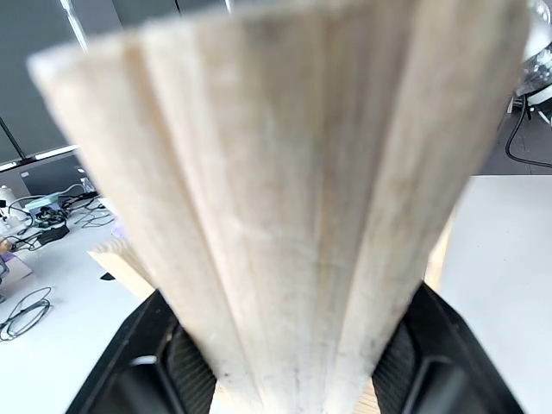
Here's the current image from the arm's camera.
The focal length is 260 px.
<question>Which is further off, pixel (56, 288) or pixel (206, 380)?</question>
<answer>Pixel (56, 288) is deeper.</answer>
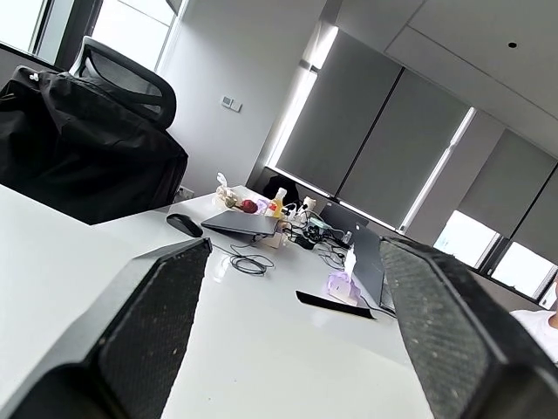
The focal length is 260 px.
<question>Which is further off, pixel (46, 14) or pixel (69, 283)?</question>
<answer>Pixel (46, 14) is deeper.</answer>
